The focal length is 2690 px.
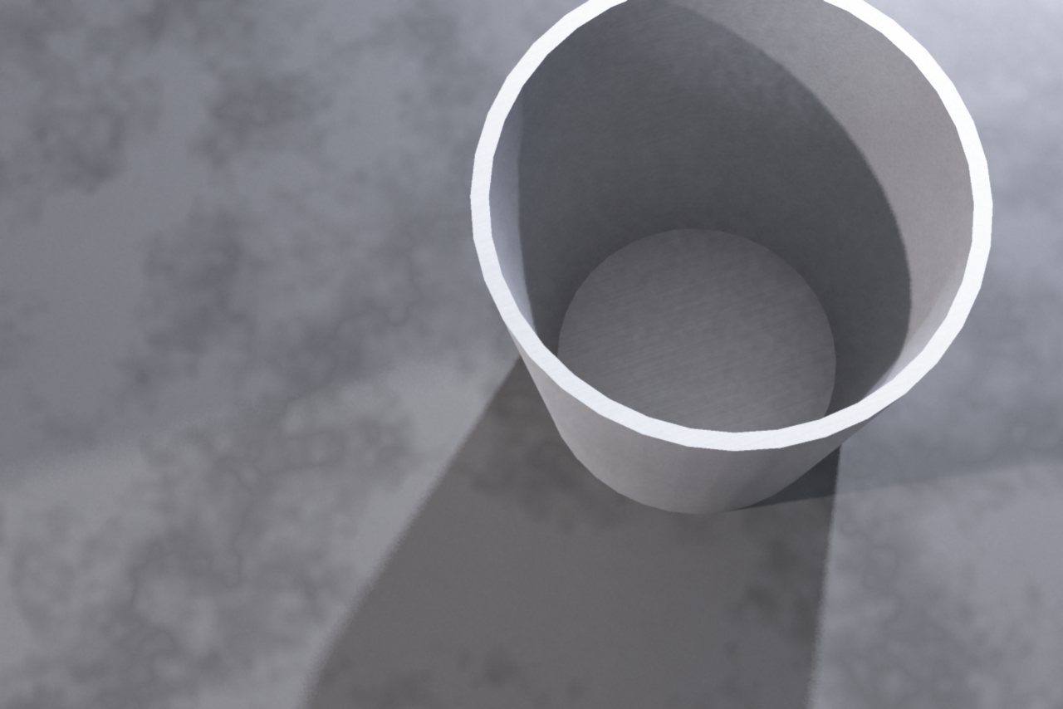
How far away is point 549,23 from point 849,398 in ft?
0.352

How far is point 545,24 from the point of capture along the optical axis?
55.2 cm

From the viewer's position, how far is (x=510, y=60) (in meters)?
0.549

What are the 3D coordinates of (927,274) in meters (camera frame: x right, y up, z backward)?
(0.069, 0.014, -0.468)

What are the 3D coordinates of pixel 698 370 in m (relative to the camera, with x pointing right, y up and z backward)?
(0.033, -0.003, -0.524)

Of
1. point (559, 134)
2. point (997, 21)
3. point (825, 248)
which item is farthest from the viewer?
point (997, 21)

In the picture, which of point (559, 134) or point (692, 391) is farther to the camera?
point (692, 391)

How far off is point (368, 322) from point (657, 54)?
3.60 inches

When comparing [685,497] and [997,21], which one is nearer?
[685,497]

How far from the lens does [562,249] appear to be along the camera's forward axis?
509mm

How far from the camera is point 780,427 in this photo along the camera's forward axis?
0.521 metres

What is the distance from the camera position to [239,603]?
513 millimetres

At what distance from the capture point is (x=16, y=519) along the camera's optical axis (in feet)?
1.699

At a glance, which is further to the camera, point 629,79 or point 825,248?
point 825,248

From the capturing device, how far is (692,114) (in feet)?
1.624

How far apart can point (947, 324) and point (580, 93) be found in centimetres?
8.0

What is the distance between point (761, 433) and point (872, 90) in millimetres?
73

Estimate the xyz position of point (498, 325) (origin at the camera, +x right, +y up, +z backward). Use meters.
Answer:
(-0.006, 0.006, -0.531)

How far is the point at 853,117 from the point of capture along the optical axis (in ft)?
1.570

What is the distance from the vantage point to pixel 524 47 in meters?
0.550

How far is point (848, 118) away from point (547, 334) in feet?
0.240

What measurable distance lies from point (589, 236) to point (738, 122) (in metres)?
0.040

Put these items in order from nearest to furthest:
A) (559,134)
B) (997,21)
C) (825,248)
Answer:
(559,134), (825,248), (997,21)
